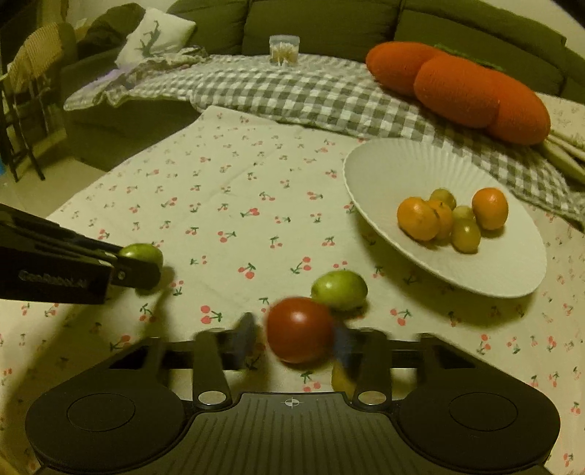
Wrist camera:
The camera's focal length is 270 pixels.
Query: Would getting the red tomato at [300, 329] to the white plate at [402, 168] involve moving it closer to the camera or farther from the camera?
Result: Farther.
Query: With the red tomato at [300, 329] as the goal, is the required motion of the white plate at [402, 168] to the left or to the right in the image?
Result: Left.
Query: To reach the white plate at [402, 168], which vertical direction in the picture must the red tomato at [300, 329] travel?
Result: Up.
Query: Tell me whether the light green fruit at [339, 291] needs to go down or up in the image to reach the white plate at [402, 168].
Result: Up.
